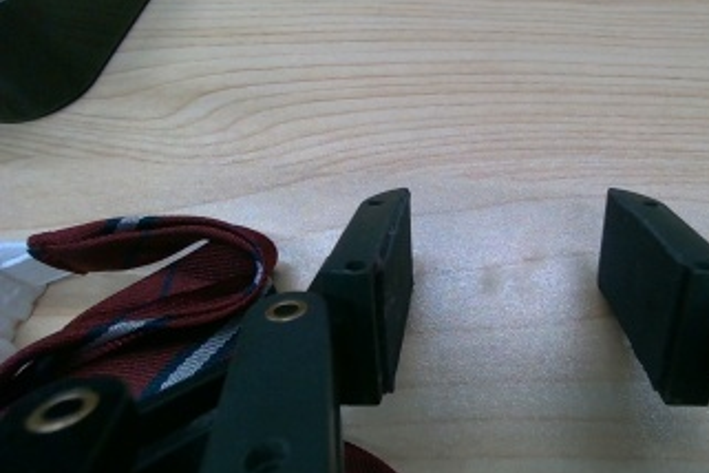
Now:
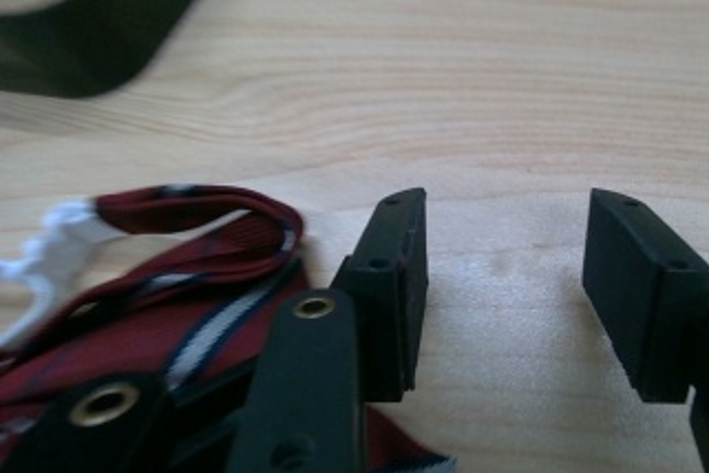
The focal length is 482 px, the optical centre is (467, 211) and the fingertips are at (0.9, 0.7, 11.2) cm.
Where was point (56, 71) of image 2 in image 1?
out of view
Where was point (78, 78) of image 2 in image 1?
[12, 101]
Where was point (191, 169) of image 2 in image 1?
[146, 195]
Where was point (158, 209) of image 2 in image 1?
[107, 245]
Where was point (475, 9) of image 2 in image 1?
[446, 8]
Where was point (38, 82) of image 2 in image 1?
out of view
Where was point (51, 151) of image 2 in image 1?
out of view
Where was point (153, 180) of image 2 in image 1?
[104, 210]
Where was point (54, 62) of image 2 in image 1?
out of view
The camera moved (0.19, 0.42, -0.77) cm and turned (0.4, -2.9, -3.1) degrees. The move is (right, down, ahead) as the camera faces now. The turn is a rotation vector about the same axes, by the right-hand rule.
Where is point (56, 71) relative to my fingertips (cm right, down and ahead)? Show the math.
In image 1: out of view, so can't triangulate
Depth ~ 13.7 cm
Right of the camera = (x - centre x) * depth / focal length = (56 - 467) * 13.7 / 482 = -11.7 cm
Down from the camera = (y - centre y) * depth / focal length = (71 - 211) * 13.7 / 482 = -4.0 cm
From the fingertips = (right, down, depth) - fingertips = (-11.7, -4.0, 13.7) - (0.9, 0.7, 11.2) = (-12.6, -4.7, 2.5) cm
Between the fingers? no
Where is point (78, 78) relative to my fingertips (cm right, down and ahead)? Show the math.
In image 1: (12, 101)
Lens distortion: small
Without the rotation = (12, 101) rotated by (-0.4, 2.9, 3.1) degrees = (63, 87)
Shift in x = 63 - 78 = -15 px
Pixels from centre = 63 - 467 = -404 px
Depth = (focal length * move right - pixels from centre * move ahead) / shift = (482 * 0.19 - (-404) * (-0.77)) / (-15) = (91.58 - 311.08) / (-15) = -219.5 / (-15) = 14.6 cm
Right of the camera = (x - centre x) * depth / focal length = (78 - 467) * 14.6 / 482 = -11.8 cm
Down from the camera = (y - centre y) * depth / focal length = (78 - 211) * 14.6 / 482 = -4.0 cm
From the fingertips = (right, down, depth) - fingertips = (-11.8, -4.0, 14.6) - (0.9, 0.7, 11.2) = (-12.7, -4.7, 3.4) cm
Between the fingers? no
